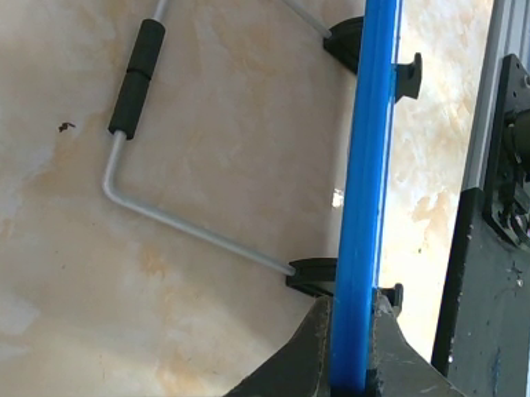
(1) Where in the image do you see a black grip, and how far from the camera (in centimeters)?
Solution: (135, 75), 21 centimetres
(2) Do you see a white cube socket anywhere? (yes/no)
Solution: No.
